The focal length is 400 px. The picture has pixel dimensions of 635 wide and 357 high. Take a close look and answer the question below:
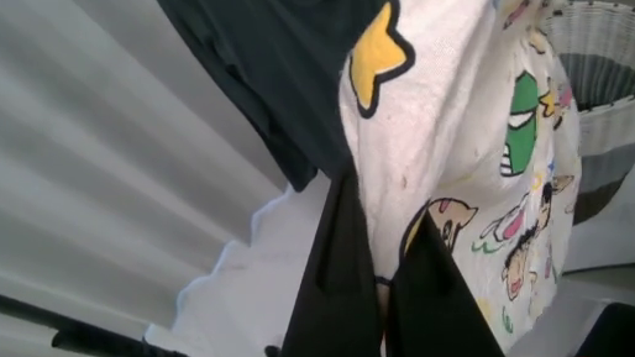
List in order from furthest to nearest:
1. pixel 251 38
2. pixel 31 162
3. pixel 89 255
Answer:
pixel 89 255, pixel 31 162, pixel 251 38

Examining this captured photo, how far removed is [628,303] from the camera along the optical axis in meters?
0.687

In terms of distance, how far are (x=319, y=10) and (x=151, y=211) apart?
3.224ft

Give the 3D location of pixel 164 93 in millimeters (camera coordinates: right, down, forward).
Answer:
(-432, -243, 1158)

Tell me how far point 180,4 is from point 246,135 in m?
0.804

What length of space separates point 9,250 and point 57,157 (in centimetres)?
28.7

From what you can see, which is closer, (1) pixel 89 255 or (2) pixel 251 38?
(2) pixel 251 38

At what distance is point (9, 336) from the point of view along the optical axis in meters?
1.211

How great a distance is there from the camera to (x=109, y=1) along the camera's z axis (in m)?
0.984

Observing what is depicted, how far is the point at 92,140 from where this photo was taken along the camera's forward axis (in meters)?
1.104

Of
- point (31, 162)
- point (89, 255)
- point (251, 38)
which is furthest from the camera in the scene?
point (89, 255)

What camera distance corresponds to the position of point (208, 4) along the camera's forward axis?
0.597m

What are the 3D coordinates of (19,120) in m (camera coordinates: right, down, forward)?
(-0.721, -0.141, 0.989)

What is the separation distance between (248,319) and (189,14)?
105.5 cm

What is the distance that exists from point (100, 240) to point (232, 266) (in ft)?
1.524

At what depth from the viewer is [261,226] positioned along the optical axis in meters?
1.566

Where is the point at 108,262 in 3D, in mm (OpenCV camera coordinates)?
(-677, 273, 1318)

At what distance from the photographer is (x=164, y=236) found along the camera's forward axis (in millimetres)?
1390

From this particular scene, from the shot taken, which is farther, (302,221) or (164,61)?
(302,221)

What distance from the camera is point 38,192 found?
3.558 feet

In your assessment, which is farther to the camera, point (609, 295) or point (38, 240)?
point (38, 240)

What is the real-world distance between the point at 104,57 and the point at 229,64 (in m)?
0.536

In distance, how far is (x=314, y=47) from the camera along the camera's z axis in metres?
0.634
